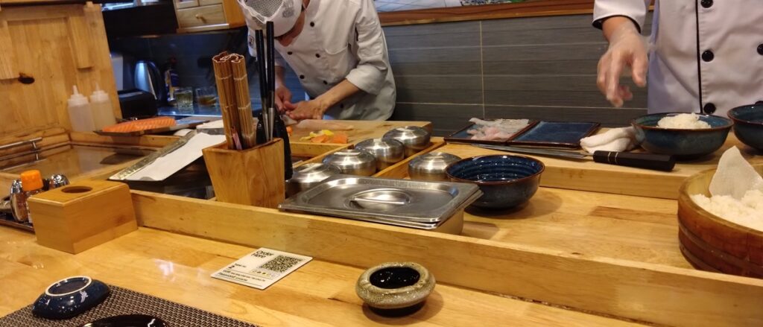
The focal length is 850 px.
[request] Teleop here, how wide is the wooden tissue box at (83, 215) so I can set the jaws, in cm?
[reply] The true width of the wooden tissue box at (83, 215) is 11.7cm.
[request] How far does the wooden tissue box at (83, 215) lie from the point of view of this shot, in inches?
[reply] The camera sees the wooden tissue box at (83, 215) at a depth of 57.6in.
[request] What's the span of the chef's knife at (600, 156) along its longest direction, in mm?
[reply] The length of the chef's knife at (600, 156) is about 358mm.
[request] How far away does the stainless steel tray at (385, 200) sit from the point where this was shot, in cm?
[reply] The estimated depth of the stainless steel tray at (385, 200) from the camera is 140.6cm.
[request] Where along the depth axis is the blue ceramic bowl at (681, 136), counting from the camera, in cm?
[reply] The blue ceramic bowl at (681, 136) has a depth from the camera of 154.7cm.
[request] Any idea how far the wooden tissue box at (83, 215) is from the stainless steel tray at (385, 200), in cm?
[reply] The direct distance between the wooden tissue box at (83, 215) and the stainless steel tray at (385, 200) works out to 52.5cm.
